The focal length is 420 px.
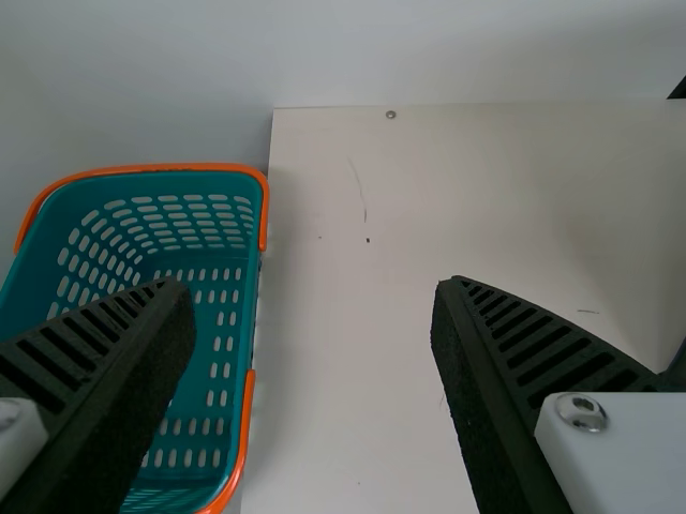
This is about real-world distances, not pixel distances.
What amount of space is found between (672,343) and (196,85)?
658 mm

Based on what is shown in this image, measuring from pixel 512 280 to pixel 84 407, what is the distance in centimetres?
46.9

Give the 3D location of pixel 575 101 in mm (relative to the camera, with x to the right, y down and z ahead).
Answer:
(340, -219, 607)

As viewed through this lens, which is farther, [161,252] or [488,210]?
[161,252]

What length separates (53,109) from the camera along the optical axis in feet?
1.953

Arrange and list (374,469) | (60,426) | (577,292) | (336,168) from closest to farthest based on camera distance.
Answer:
(60,426) < (374,469) < (577,292) < (336,168)

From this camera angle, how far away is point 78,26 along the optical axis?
50.1cm

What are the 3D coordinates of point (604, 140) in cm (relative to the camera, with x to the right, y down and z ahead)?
(35.9, -15.1, 57.0)

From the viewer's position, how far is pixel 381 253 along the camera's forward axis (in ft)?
1.634

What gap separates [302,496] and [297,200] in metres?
0.331

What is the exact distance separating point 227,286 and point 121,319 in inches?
22.21

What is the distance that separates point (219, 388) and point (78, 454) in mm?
515

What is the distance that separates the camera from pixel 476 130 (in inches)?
23.06

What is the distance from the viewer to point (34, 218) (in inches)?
18.48

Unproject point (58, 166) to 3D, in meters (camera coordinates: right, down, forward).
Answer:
(-0.420, -0.124, 0.610)

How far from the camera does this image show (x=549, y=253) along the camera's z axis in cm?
49.1

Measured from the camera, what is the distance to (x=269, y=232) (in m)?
0.517

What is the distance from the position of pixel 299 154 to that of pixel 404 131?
5.97 inches

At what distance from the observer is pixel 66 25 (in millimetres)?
500

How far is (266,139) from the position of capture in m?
0.675

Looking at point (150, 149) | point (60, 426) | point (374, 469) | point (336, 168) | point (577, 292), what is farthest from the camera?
point (150, 149)

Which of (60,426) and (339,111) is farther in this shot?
(339,111)

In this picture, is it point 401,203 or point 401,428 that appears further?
point 401,203
